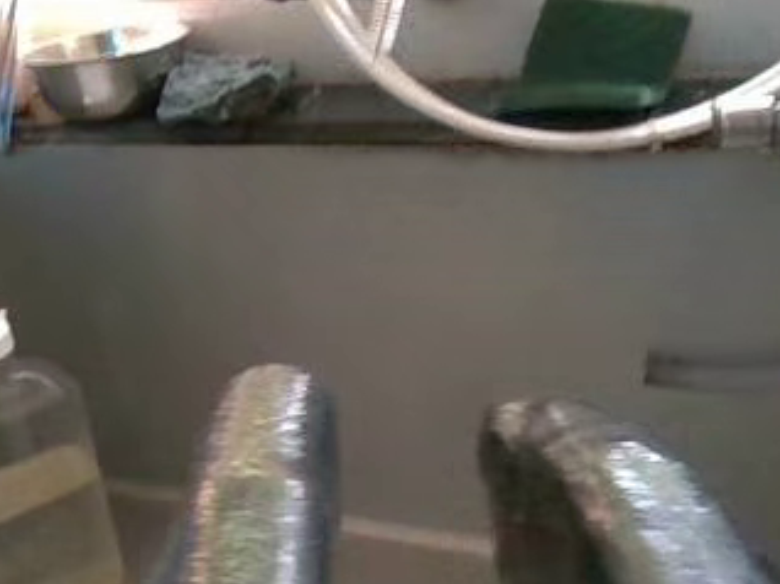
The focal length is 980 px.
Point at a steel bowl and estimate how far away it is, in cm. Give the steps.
Location: (109, 72)
Edge pixels: (39, 86), (174, 62)
Apparent span = √((174 - 39)² + (86 - 62)²) = 137 px
True span ≈ 6.9 cm
Distance from the camera = focal length × true span / apparent span = 980 × 6.9 / 137 = 49.4 cm
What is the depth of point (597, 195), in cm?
39.0
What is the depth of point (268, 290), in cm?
47.8
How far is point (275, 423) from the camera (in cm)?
8.1
